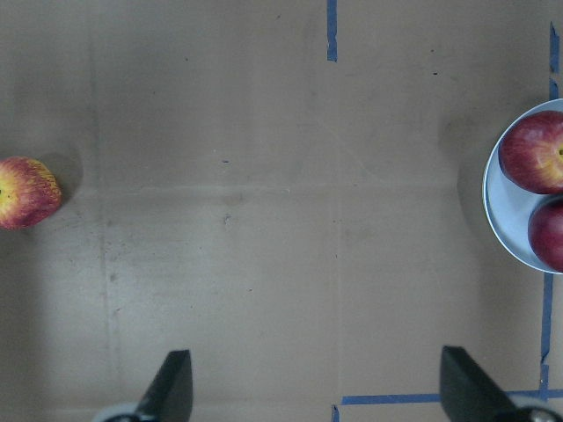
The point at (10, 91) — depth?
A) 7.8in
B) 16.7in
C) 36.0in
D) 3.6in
B
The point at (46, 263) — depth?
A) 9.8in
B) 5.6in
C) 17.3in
C
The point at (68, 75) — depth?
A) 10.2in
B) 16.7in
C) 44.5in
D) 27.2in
B
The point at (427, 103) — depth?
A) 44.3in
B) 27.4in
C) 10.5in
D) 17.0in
D
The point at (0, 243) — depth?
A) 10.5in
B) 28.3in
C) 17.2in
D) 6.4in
C
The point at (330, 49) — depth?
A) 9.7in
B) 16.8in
B
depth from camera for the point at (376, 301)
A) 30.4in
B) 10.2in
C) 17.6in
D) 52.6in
C
